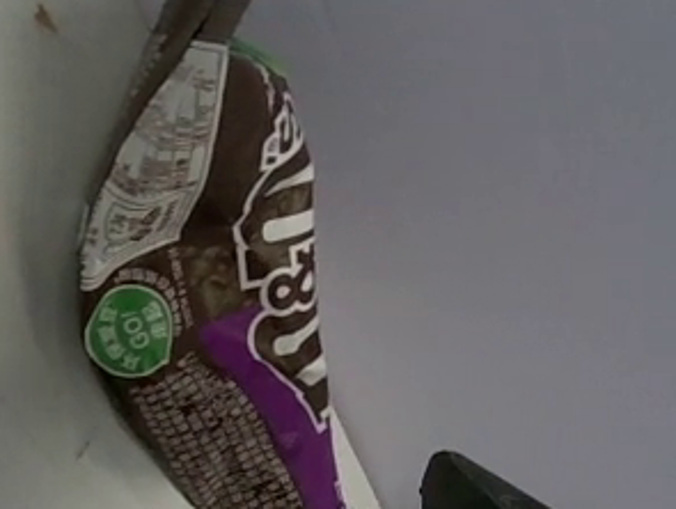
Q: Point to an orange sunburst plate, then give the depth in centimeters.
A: not in this picture
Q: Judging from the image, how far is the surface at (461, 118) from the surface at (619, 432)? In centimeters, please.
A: roughly 9.7 cm
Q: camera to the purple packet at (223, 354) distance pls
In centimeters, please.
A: roughly 15.4 cm
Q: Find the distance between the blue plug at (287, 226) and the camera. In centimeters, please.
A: not in frame
